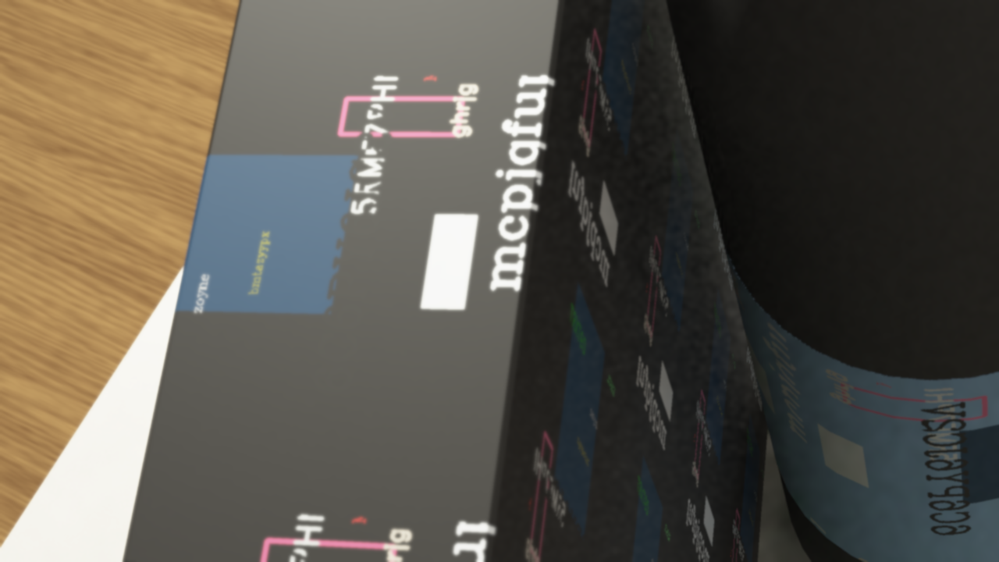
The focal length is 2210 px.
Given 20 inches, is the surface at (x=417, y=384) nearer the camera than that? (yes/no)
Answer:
yes
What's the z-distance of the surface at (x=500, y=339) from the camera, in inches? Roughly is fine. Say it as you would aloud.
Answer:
twelve inches
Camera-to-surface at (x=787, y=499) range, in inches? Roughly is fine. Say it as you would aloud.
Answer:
twenty-two inches
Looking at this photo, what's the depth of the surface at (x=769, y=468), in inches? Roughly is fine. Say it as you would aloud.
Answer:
twenty-three inches
